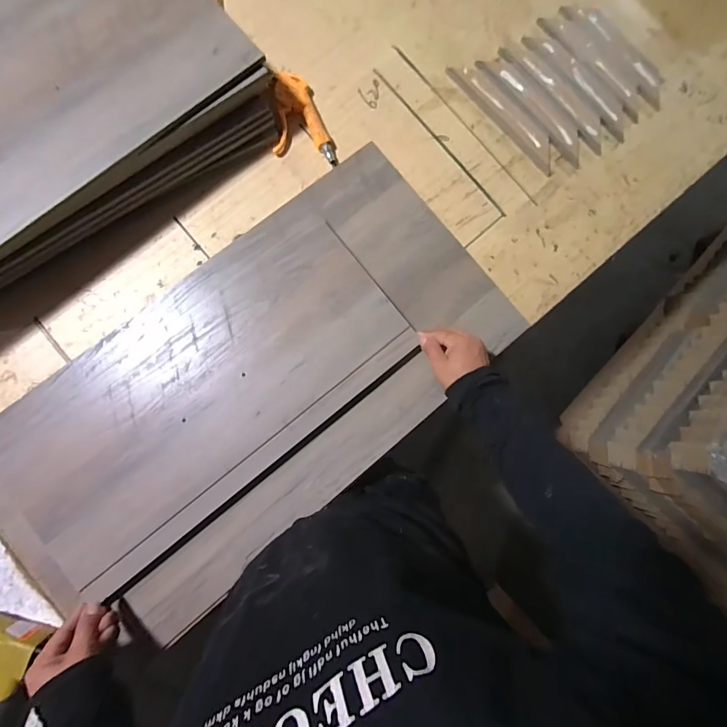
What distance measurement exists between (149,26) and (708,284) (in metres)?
1.583

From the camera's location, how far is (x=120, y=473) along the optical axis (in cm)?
48.1

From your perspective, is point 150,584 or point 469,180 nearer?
point 150,584

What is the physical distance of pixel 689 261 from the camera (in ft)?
4.684

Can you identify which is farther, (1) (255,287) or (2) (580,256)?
(2) (580,256)

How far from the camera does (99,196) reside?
47.1cm

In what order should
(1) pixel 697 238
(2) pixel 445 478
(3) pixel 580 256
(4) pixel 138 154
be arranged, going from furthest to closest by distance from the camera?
(1) pixel 697 238, (2) pixel 445 478, (3) pixel 580 256, (4) pixel 138 154

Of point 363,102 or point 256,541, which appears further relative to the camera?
point 363,102

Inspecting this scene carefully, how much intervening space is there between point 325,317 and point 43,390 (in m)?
0.384

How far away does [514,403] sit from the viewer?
1260 millimetres

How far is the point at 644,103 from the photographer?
0.619 meters

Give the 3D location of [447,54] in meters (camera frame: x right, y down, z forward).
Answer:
(0.134, -0.491, 0.607)

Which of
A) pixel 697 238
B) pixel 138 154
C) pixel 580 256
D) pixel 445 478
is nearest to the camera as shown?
pixel 138 154

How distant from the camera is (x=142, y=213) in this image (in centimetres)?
53.4

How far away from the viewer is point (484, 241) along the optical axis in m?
0.581

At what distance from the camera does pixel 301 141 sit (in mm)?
576

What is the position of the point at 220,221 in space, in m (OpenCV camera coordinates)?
(-0.208, -0.206, 0.554)

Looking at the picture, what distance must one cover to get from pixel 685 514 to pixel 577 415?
0.374 metres

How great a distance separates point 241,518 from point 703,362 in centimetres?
119.7

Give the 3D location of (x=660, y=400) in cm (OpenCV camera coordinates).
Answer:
(80.3, 10.0, 103.2)

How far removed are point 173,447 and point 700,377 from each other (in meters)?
1.212

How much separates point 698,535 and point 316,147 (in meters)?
1.343

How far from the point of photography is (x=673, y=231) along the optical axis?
4.772 feet
